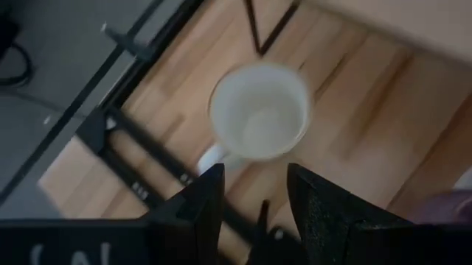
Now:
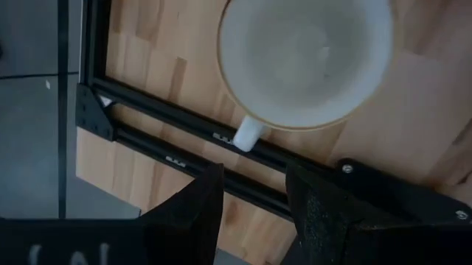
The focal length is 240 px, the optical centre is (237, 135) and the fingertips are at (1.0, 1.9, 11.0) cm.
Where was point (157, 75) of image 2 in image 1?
[159, 121]
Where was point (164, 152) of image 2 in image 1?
[135, 179]
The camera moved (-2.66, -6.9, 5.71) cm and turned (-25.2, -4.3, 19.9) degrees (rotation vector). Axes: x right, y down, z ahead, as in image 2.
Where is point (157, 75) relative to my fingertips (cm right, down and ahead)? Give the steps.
Match in image 1: (159, 121)
Lens distortion: small
Without the rotation = (159, 121) rotated by (25.2, 4.3, -19.9) degrees = (152, 37)
Parallax in y = 37 - 75 = -38 px
Pixels from centre = 37 - 135 = -98 px
Depth = (focal length · move down - pixels from centre · move ahead) / parallax = (240 · (-6.9) - (-98) · 5.71) / (-38) = (-1656 - (-559.58)) / (-38) = -1096.42 / (-38) = 28.9 cm
Right of the camera ≈ -9.8 cm
Down from the camera ≈ -7.3 cm
Offset = (right, down, depth) - fingertips = (-9.8, -7.3, 28.9) - (1.0, 1.9, 11.0) = (-10.8, -9.2, 17.9) cm
Between the fingers? no
